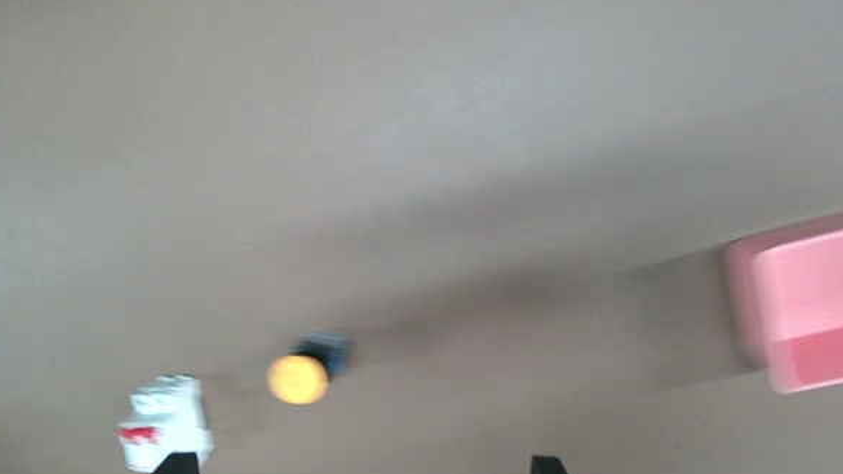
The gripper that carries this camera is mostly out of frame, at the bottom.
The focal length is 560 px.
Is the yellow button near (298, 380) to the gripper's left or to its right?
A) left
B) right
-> A
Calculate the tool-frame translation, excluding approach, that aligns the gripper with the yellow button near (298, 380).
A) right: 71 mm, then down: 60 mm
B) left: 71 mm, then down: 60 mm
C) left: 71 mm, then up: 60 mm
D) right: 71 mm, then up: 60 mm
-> B
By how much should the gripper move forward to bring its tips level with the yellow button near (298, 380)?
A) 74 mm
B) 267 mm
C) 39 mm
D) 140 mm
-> B
